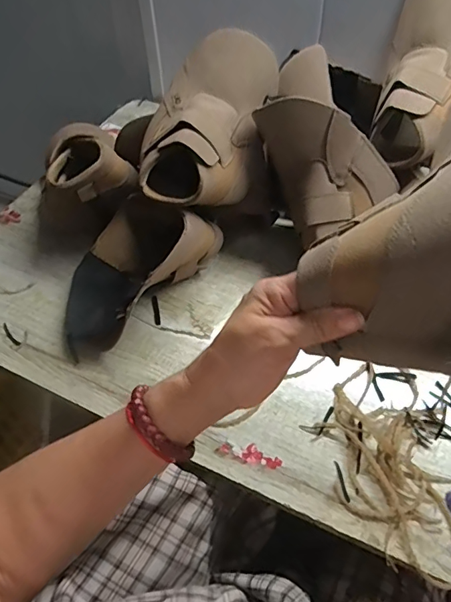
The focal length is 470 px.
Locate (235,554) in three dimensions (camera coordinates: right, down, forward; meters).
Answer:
(0.011, 0.279, 0.521)

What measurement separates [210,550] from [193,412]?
276mm

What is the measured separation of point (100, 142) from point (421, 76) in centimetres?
40.9

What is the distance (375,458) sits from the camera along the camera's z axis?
485 mm

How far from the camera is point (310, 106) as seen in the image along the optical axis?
1.786 feet

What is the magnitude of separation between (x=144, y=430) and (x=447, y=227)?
21.6 centimetres

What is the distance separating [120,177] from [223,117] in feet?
0.545

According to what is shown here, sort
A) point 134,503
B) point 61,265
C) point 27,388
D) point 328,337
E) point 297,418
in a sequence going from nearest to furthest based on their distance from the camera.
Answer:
point 328,337 → point 134,503 → point 297,418 → point 61,265 → point 27,388

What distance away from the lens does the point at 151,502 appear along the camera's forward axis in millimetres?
464

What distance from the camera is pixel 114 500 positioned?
1.050ft

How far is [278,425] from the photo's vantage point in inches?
20.20

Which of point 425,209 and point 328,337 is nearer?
point 425,209

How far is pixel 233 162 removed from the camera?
0.585m

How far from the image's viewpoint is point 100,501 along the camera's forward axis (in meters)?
0.313

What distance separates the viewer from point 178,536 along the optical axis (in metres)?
0.469

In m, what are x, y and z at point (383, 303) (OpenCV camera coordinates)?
(0.093, 0.001, 0.277)

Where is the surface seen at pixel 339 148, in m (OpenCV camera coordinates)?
(0.137, -0.184, 0.564)

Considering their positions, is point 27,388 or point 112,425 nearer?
point 112,425

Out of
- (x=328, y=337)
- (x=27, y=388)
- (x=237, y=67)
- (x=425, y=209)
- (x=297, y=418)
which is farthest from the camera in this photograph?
(x=27, y=388)

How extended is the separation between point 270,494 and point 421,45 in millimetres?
577

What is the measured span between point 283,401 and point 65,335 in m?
0.282

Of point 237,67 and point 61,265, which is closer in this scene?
point 237,67

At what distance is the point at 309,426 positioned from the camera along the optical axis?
1.671ft
